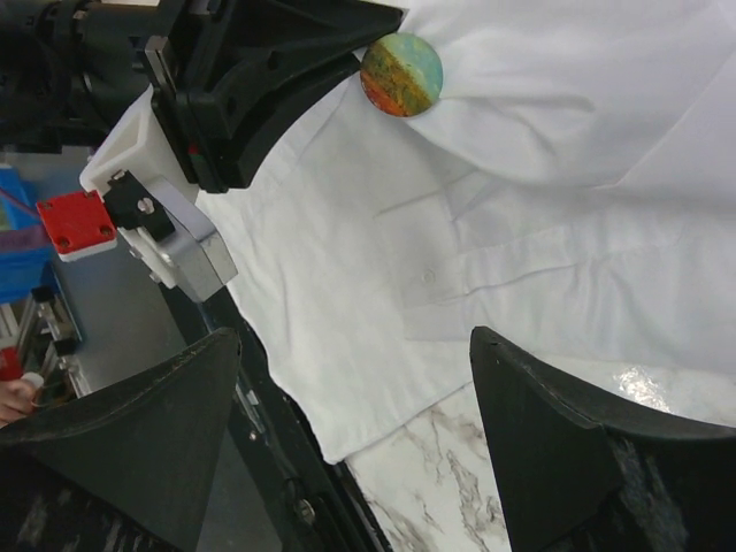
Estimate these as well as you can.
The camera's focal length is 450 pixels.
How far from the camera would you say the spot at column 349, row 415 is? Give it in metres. 0.392 m
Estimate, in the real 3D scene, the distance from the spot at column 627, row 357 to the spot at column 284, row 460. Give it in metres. 0.352 m
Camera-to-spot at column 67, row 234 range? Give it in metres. 0.147 m
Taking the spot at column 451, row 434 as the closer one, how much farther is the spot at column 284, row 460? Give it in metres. 0.136 m
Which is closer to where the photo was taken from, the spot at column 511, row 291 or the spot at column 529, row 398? the spot at column 529, row 398
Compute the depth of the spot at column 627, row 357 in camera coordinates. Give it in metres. 0.247 m
